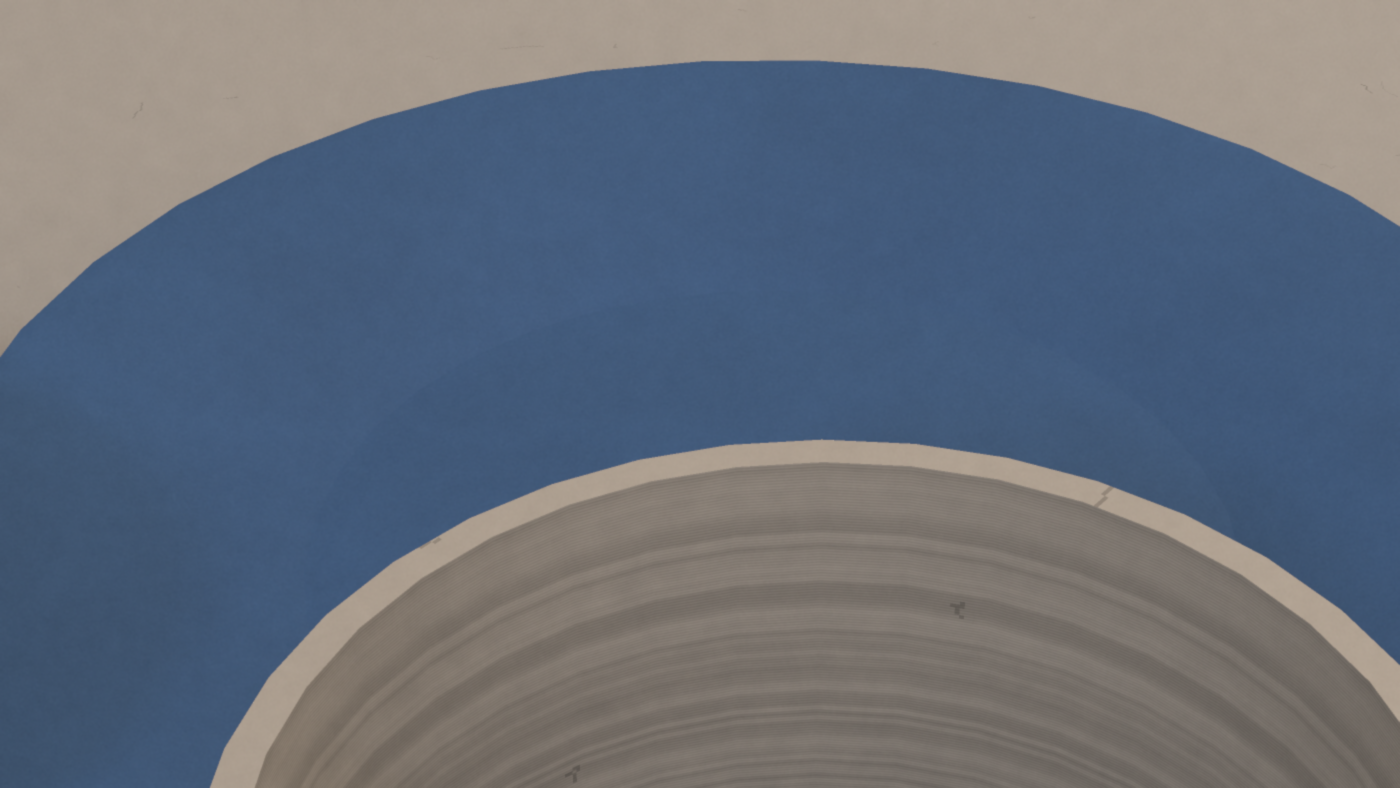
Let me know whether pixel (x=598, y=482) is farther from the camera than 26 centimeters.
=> No
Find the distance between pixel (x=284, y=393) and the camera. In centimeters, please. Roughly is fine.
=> 38
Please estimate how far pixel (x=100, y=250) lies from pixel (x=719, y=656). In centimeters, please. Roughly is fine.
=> 26
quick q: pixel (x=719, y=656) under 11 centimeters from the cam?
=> No
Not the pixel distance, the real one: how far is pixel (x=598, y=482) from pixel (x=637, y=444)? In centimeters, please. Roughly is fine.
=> 18
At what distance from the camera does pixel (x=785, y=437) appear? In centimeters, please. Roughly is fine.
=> 37
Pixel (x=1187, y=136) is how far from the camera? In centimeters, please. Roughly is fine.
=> 41
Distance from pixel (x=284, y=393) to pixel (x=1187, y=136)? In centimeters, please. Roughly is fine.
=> 16
